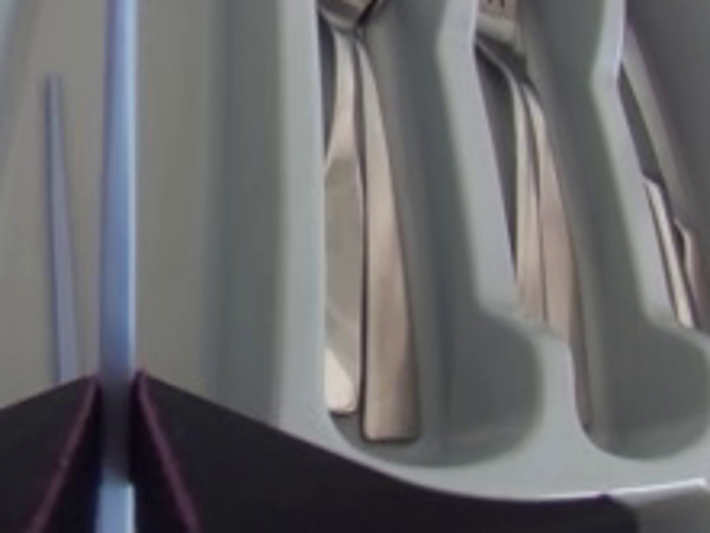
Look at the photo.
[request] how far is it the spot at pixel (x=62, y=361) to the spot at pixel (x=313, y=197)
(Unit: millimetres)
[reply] about 75 millimetres
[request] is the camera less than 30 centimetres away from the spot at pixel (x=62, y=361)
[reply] yes
